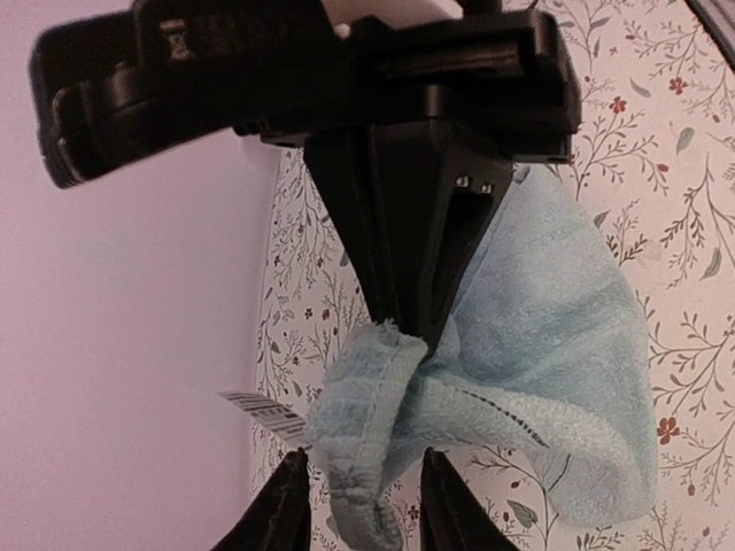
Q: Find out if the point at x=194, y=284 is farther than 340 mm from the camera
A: yes
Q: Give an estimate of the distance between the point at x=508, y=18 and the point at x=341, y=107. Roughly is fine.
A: around 51 mm
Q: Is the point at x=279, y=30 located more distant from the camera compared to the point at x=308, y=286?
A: no
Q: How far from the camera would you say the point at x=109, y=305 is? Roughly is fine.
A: around 493 mm
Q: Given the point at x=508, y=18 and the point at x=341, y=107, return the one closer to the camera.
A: the point at x=508, y=18
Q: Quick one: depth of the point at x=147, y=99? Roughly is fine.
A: around 38 mm
